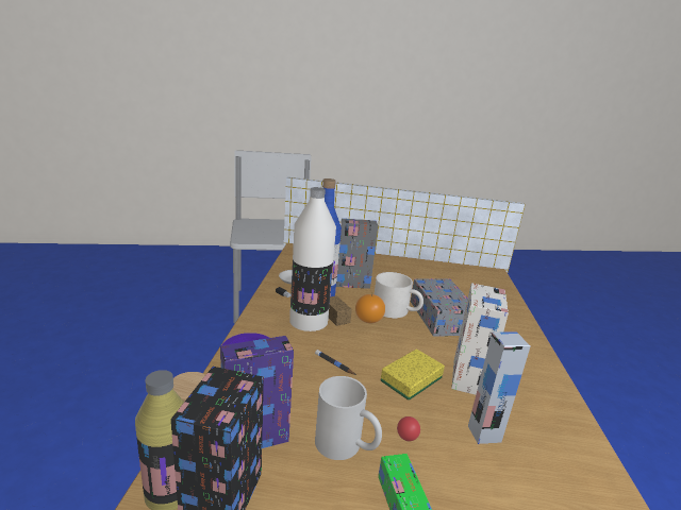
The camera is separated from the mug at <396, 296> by 1024 mm.
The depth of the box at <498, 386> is 655 mm.
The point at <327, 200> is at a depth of 1016 mm.
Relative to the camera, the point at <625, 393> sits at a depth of 2058 mm.
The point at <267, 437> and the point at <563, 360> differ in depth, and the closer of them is the point at <267, 437>.
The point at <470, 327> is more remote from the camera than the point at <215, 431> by 302 mm.
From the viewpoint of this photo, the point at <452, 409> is 768 mm away.
